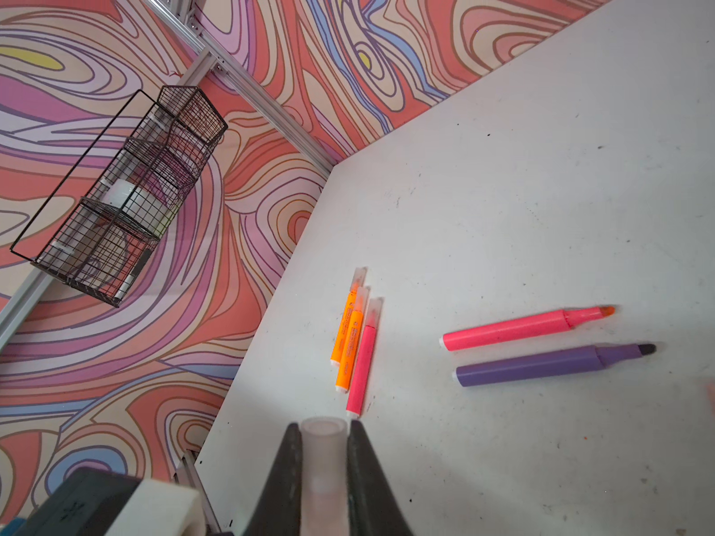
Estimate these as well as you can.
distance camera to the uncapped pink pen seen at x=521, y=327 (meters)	0.251
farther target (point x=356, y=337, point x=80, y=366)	point x=80, y=366
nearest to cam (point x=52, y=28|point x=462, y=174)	point x=462, y=174
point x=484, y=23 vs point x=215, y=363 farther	point x=215, y=363
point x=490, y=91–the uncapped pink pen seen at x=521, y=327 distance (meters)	0.365
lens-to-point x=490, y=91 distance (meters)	0.468
